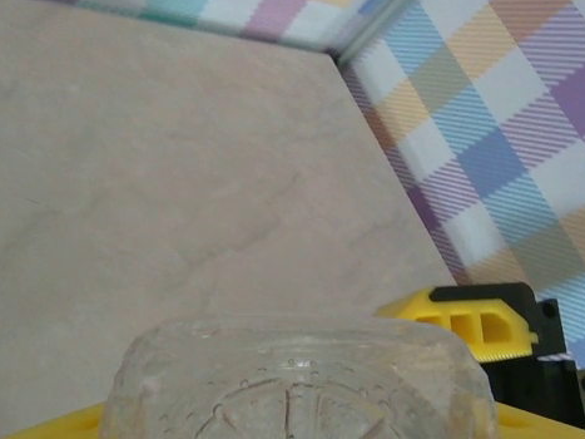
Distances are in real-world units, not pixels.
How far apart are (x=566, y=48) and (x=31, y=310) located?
0.767 metres

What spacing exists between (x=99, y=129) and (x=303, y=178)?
27.9 centimetres

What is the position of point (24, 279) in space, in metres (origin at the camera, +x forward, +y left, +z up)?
(0.394, 0.218, -0.048)

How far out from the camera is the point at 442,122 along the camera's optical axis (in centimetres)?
86.7

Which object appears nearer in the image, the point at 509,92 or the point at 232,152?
the point at 232,152

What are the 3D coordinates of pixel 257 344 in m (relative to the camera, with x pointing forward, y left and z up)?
(0.073, 0.005, -0.019)

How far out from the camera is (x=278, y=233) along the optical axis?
602 millimetres

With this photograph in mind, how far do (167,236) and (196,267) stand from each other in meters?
0.043

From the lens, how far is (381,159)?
84.9 centimetres

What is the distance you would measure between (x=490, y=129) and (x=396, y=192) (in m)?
0.183

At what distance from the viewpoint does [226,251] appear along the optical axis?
0.538 m

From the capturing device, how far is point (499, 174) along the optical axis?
2.655ft

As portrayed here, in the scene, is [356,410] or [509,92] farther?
[509,92]

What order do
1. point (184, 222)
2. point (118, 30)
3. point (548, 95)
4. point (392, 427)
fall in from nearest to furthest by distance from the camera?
point (392, 427) < point (184, 222) < point (118, 30) < point (548, 95)

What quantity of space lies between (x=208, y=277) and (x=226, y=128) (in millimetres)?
222

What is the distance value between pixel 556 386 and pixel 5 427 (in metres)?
0.347

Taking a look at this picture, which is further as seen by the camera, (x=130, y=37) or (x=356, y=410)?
(x=130, y=37)

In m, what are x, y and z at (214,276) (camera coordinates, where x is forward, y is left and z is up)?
(0.511, 0.081, -0.060)

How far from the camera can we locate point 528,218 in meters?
0.783

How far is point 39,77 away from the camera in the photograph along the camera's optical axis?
50.4 cm

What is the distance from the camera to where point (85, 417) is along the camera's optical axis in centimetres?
8.1

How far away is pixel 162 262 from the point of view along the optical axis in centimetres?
48.1

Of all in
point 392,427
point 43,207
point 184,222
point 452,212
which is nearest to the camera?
point 392,427
